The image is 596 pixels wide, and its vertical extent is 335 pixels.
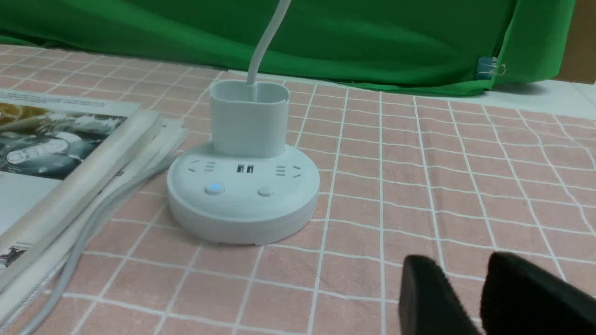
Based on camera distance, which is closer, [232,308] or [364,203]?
[232,308]

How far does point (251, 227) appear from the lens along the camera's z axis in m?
0.330

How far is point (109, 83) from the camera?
58.6 cm

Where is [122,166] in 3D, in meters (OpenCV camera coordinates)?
(-0.174, -0.008, 0.399)

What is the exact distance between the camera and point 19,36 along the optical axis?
2.228 ft

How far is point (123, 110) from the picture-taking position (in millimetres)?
441

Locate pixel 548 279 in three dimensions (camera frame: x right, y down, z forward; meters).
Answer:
(0.053, 0.023, 0.094)

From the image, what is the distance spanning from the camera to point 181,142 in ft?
1.548

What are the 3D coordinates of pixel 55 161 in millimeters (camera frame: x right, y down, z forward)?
(-209, -12, 353)

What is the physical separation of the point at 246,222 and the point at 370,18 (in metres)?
0.413

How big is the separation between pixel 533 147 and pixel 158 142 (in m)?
0.448

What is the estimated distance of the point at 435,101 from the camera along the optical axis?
62.5cm

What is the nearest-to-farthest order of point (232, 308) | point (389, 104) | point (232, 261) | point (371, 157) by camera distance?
point (232, 308) < point (232, 261) < point (371, 157) < point (389, 104)

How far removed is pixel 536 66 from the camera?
2.095 feet

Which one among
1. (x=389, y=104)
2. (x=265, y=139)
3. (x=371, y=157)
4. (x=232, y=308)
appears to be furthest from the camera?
(x=389, y=104)

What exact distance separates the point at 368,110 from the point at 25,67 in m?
0.494

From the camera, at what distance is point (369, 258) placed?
342mm

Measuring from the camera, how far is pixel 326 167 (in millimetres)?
451

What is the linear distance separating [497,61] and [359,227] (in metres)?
0.412

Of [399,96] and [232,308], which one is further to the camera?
[399,96]

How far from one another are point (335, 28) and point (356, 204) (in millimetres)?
334

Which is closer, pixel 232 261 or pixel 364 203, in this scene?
pixel 232 261
